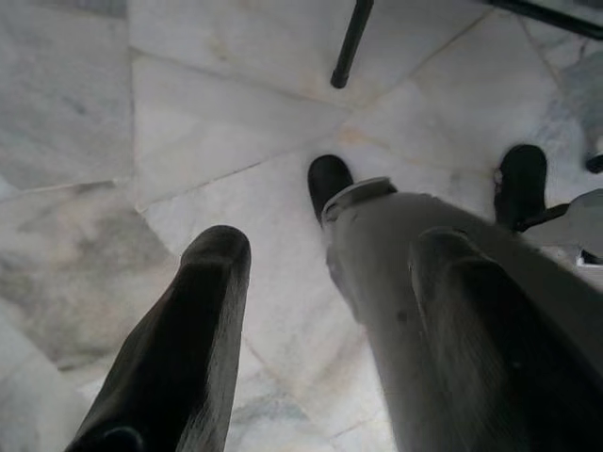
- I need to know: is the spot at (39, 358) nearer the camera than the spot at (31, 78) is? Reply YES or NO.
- NO
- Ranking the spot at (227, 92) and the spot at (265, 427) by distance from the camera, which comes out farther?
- The spot at (265, 427)
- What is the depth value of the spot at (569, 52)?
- Roughly 563 millimetres
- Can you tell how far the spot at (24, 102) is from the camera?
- Roughly 584 millimetres
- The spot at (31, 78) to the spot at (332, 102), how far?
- Roughly 452 millimetres
